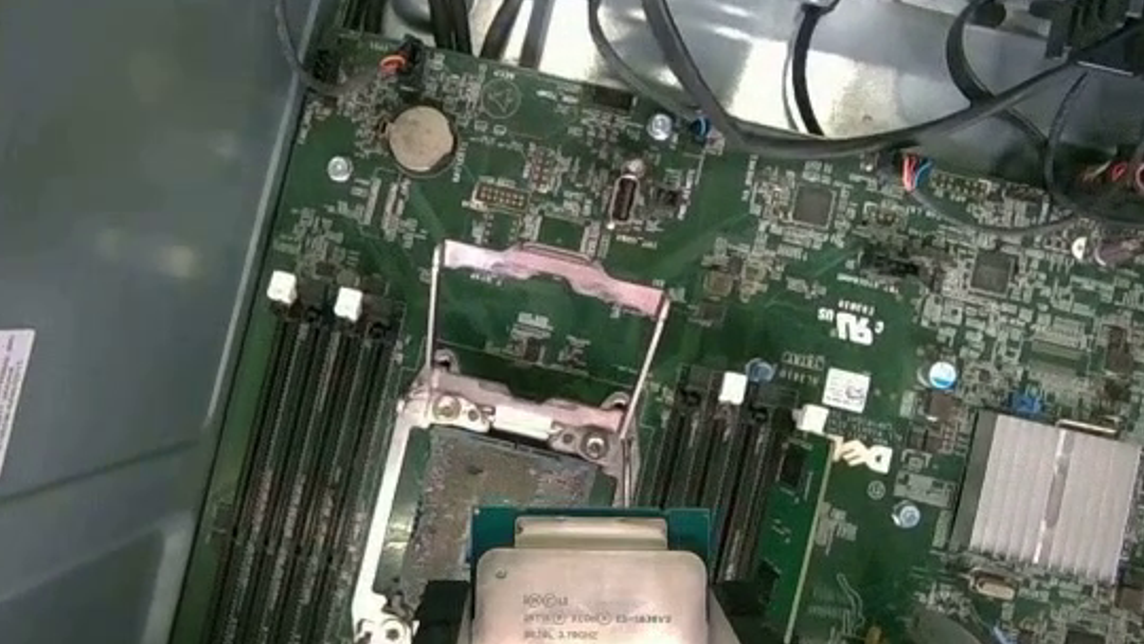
[request] Suppose the green board near (797, 267) moved straight down the image without any sideways drift. Would it end up in the right half of the frame?
[reply] yes
[request] If the left half of the photo were blacked out, could you still see the metal cover near (1047, 496)?
[reply] yes
[request] If a crop mistakenly cut the metal cover near (1047, 496) out of the photo, which half was kept, left or right?
[reply] left
